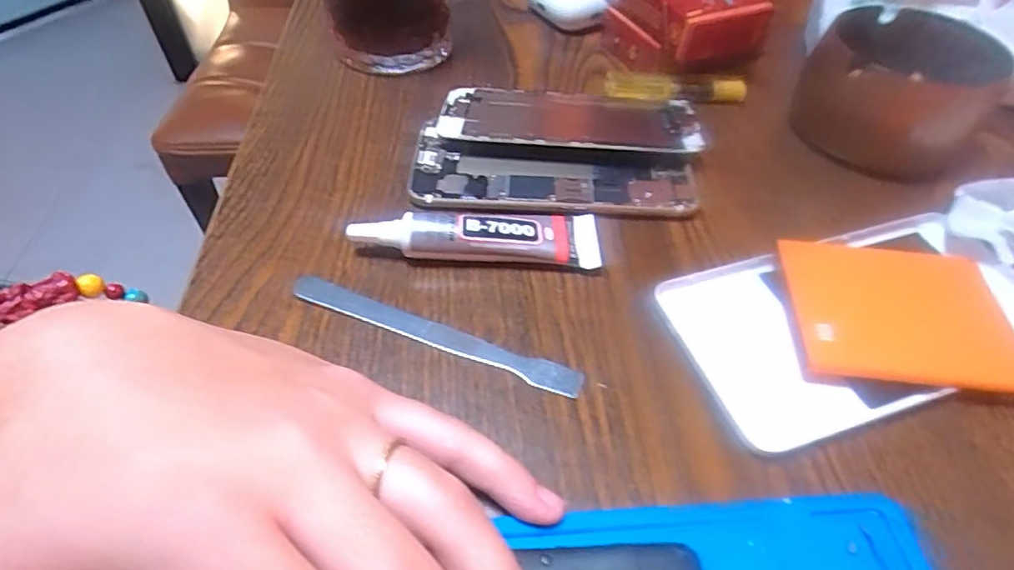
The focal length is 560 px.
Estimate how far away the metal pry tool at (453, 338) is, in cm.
21.6
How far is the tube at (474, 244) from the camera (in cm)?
24.2
